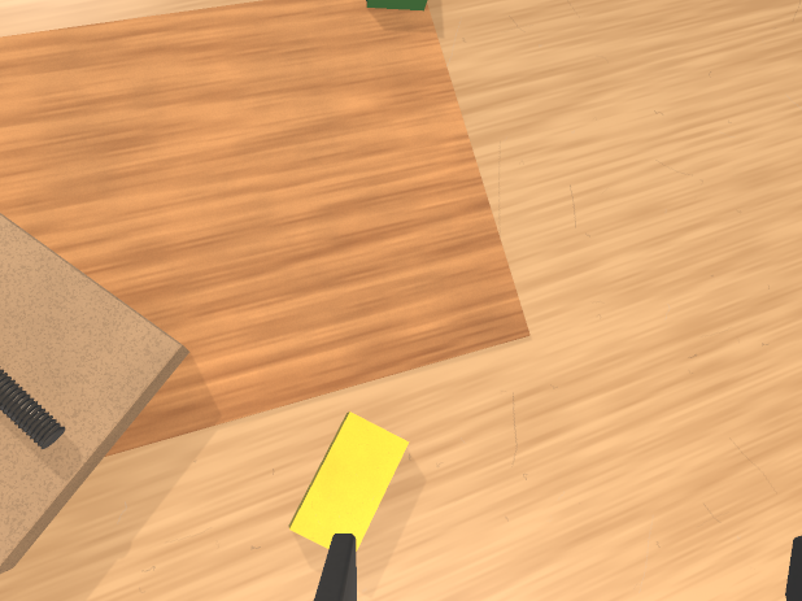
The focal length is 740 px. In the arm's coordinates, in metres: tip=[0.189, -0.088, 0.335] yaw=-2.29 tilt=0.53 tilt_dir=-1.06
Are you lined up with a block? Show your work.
Block: at (349, 482)
Going straight down, the gripper lands at: (381, 481)
Offset right in the picture ≈ -0.014 m
Offset up in the picture ≈ 0.000 m
Picture right, in the arm's axes = (cos(yaw), sin(yaw)) = (cos(-2.29), sin(-2.29)) = (-0.659, -0.752)
Picture up, in the arm's axes = (-sin(yaw), cos(yaw)) = (0.752, -0.659)
Move = offset right · picture right + offset up · picture up = -0.014 · (-0.659, -0.752) + 0.000 · (0.752, -0.659) = (0.009, 0.011) m
New position = tip + move = (0.189, -0.088) + (0.009, 0.011) = (0.198, -0.077) m
Distance to move = √(0.009² + 0.011²) = 0.014 m
Lined up (within 0.02 m)? 0.014 < 0.02, so yes
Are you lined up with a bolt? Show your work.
Bolt: at (16, 403)
Going straight down, the gripper lands at: (381, 481)
Offset right in the picture ≈ -0.154 m
Offset up in the picture ≈ 0.033 m
Picture right, in the arm's axes = (cos(yaw), sin(yaw)) = (cos(-2.29), sin(-2.29)) = (-0.659, -0.752)
Picture up, in the arm's axes = (-sin(yaw), cos(yaw)) = (0.752, -0.659)
Move = offset right · picture right + offset up · picture up = -0.154 · (-0.659, -0.752) + 0.033 · (0.752, -0.659) = (0.126, 0.094) m
New position = tip + move = (0.189, -0.088) + (0.126, 0.094) = (0.315, 0.006) m
Distance to move = √(0.126² + 0.094²) = 0.157 m
Lined up (within 0.02 m)? 0.157 ≥ 0.02, so no
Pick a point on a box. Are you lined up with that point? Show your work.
Box: at (62, 371)
Going straight down, the gripper lands at: (381, 481)
Offset right in the picture ≈ -0.141 m
Offset up in the picture ≈ 0.047 m
Picture right, in the arm's axes = (cos(yaw), sin(yaw)) = (cos(-2.29), sin(-2.29)) = (-0.659, -0.752)
Picture up, in the arm's axes = (-sin(yaw), cos(yaw)) = (0.752, -0.659)
Move = offset right · picture right + offset up · picture up = -0.141 · (-0.659, -0.752) + 0.047 · (0.752, -0.659) = (0.128, 0.075) m
New position = tip + move = (0.189, -0.088) + (0.128, 0.075) = (0.317, -0.013) m
Distance to move = √(0.128² + 0.075²) = 0.148 m
Lined up (within 0.02 m)? 0.148 ≥ 0.02, so no
